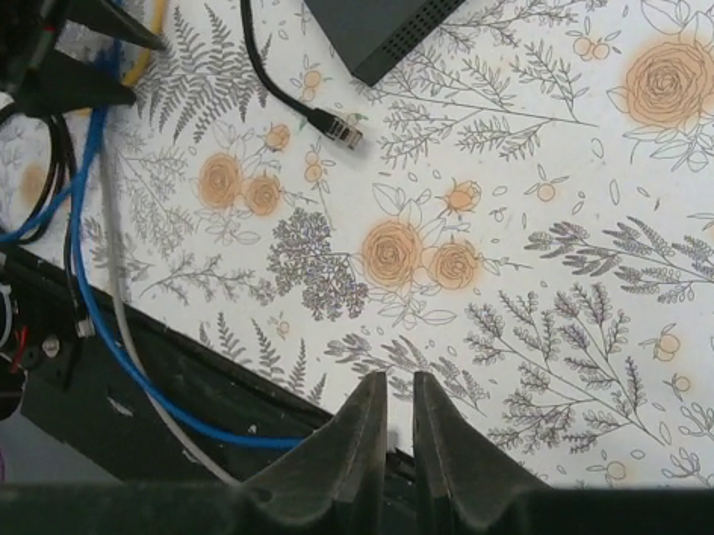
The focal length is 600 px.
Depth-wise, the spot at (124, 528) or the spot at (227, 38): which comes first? The spot at (124, 528)
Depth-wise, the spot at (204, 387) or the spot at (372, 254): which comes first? The spot at (372, 254)
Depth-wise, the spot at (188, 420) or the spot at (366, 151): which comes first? The spot at (366, 151)
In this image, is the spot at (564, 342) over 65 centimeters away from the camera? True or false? False
